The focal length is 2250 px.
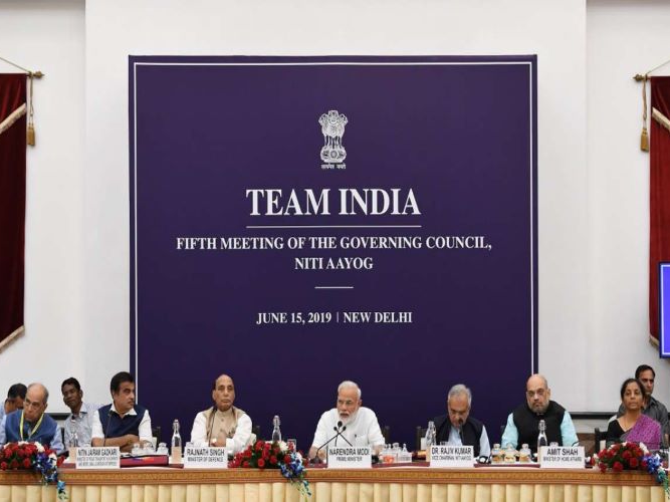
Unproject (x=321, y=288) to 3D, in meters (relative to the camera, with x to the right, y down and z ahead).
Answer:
(-0.09, 0.25, 14.72)

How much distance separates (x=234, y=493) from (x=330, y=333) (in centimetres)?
394

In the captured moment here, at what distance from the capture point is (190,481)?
35.5 feet

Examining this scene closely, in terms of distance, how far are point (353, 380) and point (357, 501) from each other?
3819mm

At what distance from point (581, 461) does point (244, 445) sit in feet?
7.88

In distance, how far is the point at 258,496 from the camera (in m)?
10.8

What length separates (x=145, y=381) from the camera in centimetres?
1442

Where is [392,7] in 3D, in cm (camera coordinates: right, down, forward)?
(39, -166, 1538)

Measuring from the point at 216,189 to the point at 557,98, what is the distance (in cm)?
255

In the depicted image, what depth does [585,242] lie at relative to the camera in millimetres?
15568

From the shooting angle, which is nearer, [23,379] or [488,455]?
[488,455]

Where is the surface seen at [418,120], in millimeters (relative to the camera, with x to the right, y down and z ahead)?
(543, -847, 14661)

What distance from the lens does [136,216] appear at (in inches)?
569

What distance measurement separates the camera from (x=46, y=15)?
52.3 ft

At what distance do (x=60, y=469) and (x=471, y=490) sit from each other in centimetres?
199

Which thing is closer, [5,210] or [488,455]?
[488,455]

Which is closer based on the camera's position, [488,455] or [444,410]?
[488,455]

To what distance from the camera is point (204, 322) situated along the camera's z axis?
1451cm

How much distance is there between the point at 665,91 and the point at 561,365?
2.11 meters

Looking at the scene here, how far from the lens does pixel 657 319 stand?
15729 millimetres

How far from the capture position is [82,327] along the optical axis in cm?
1588
